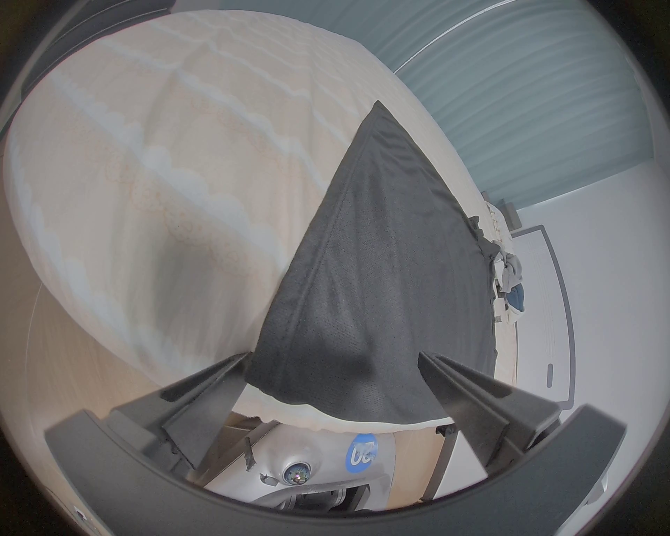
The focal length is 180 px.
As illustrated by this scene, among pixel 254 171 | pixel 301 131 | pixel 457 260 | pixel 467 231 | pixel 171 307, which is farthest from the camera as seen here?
pixel 467 231

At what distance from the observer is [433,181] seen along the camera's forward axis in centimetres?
28.3

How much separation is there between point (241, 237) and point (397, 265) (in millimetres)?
124

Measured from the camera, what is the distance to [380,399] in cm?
11.2

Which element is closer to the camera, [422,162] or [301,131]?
[301,131]

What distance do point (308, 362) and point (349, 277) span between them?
0.189ft

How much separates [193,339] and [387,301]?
126mm

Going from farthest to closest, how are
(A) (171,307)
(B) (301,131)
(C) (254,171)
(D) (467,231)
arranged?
(D) (467,231) > (B) (301,131) > (C) (254,171) > (A) (171,307)

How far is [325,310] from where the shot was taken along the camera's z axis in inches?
4.02

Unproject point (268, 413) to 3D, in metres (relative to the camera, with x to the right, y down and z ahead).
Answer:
(-0.037, 0.082, 0.082)

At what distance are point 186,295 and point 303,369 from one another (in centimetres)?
6.8

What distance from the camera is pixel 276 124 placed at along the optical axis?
0.386 feet

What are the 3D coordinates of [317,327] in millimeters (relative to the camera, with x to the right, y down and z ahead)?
(-9, 32, 96)

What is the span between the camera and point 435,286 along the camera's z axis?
0.626ft

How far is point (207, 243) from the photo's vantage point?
0.255 ft

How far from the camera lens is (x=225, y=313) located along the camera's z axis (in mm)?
77

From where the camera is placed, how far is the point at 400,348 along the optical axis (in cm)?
13.3

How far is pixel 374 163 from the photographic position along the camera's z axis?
0.581 ft

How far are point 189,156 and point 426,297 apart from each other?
224 mm

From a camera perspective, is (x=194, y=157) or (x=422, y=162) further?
(x=422, y=162)

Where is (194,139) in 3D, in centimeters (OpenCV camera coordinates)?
(-8.5, -8.0, 7.9)

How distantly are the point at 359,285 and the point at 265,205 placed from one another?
7.9cm

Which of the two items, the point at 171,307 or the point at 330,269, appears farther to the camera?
the point at 330,269
